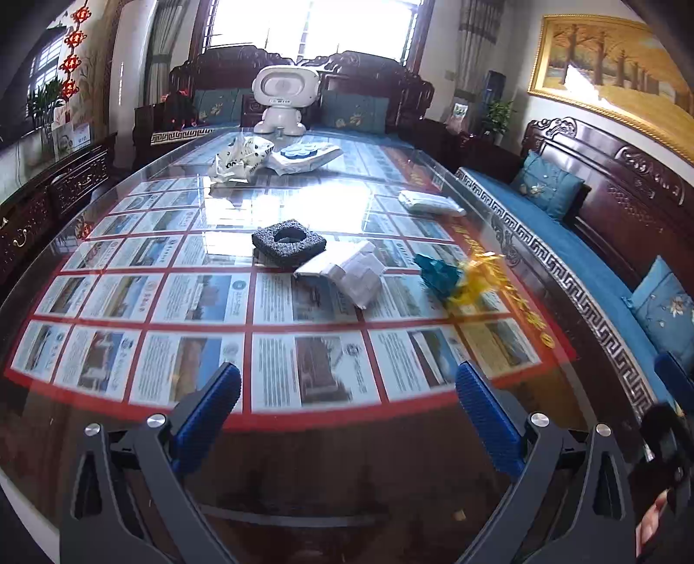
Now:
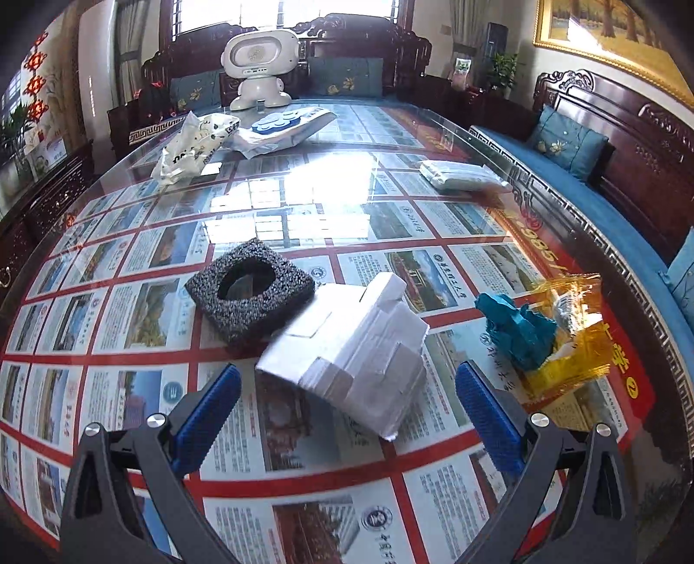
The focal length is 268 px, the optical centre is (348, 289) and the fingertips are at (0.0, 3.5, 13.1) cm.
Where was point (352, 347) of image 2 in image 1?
[346, 262]
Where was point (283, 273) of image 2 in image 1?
[311, 235]
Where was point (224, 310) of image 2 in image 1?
[278, 245]
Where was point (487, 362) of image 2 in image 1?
[421, 293]
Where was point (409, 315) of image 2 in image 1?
[376, 259]
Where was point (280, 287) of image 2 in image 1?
[309, 240]
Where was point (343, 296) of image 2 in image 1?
[342, 248]
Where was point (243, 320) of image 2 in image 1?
[290, 250]
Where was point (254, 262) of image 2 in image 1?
[293, 229]
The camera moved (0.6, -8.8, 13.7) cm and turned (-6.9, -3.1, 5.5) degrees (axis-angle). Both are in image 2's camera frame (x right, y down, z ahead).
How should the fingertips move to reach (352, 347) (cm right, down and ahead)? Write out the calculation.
Same point in image 1: (346, 262)
Lens distortion: small
Without the rotation = (346, 262) rotated by (6.9, 3.1, -5.5) degrees = (356, 228)
Parallax in y = 228 − 347 = -119 px
Pixels from centre = 228 − 289 = -61 px
Depth = (focal length × move down − pixels from centre × move ahead) ÷ parallax = (268 × (-8.8) − (-61) × 13.7) ÷ (-119) = (-2358.4 − (-835.7)) ÷ (-119) = -1522.7 ÷ (-119) = 12.8 cm
Right of the camera = (x − centre x) × depth ÷ focal length = (352 − 348) × 12.8 ÷ 268 = 0.2 cm
Down from the camera = (y − centre y) × depth ÷ focal length = (347 − 289) × 12.8 ÷ 268 = 2.8 cm
Offset = (right, down, depth) − fingertips = (0.2, 2.8, 12.8) − (0.0, 3.5, 13.1) = (0.2, -0.7, -0.3) cm
Would the fingertips close on that exact spot? yes
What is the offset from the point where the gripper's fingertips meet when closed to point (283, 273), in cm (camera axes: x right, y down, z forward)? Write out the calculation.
Same point in image 1: (311, 235)
Lens distortion: small
Without the rotation = (311, 235) rotated by (6.9, 3.1, -5.5) degrees = (318, 204)
Parallax in y = 204 − 273 = -69 px
Pixels from centre = 204 − 289 = -85 px
Depth = (focal length × move down − pixels from centre × move ahead) ÷ parallax = (268 × (-8.8) − (-85) × 13.7) ÷ (-69) = (-2358.4 − (-1164.5)) ÷ (-69) = -1193.9 ÷ (-69) = 17.3 cm
Right of the camera = (x − centre x) × depth ÷ focal length = (283 − 348) × 17.3 ÷ 268 = -4.2 cm
Down from the camera = (y − centre y) × depth ÷ focal length = (273 − 289) × 17.3 ÷ 268 = -1.0 cm
Offset = (right, down, depth) − fingertips = (-4.2, -1.0, 17.3) − (0.0, 3.5, 13.1) = (-4.2, -4.5, 4.2) cm
Would the fingertips close on that exact spot? no
